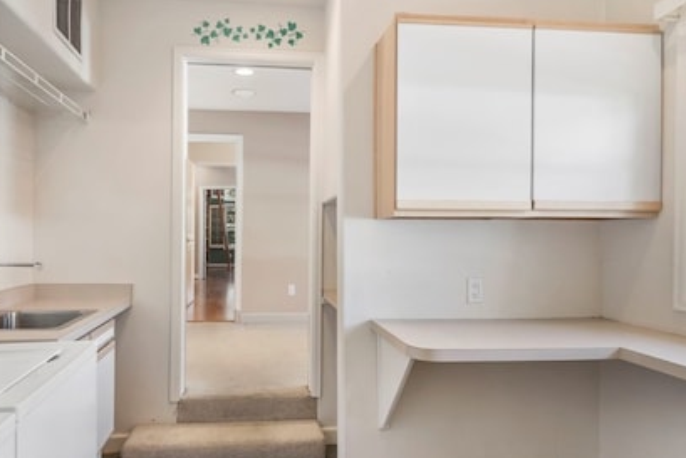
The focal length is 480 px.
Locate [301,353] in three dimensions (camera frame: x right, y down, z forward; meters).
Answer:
(-0.36, 1.03, 3.86)

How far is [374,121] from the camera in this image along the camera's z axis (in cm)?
205

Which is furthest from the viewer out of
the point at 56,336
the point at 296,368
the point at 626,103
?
the point at 296,368

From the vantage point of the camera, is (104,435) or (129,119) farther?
(129,119)

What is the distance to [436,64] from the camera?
1.87 meters

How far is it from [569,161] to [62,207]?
101 inches

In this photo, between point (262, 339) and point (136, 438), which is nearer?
point (136, 438)

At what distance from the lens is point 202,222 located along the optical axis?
9.39 m

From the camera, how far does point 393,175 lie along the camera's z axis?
1.83 meters

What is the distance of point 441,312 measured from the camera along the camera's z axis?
210 centimetres

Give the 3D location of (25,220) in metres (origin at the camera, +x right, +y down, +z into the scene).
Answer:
(-1.75, -0.05, 2.47)

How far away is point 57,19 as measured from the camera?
204 centimetres

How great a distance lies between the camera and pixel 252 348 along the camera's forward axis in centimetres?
400

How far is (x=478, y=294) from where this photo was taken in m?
2.14

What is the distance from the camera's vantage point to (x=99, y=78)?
2633mm

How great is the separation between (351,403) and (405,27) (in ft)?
4.94

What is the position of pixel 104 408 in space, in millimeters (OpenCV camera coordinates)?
(-1180, 887, 2211)

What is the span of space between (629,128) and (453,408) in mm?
1336

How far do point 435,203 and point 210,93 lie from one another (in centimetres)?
334

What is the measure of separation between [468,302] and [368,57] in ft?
3.73

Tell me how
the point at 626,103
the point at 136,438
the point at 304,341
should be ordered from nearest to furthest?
the point at 626,103, the point at 136,438, the point at 304,341

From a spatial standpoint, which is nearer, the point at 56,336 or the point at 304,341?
the point at 56,336

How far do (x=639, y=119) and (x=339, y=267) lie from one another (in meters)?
1.31
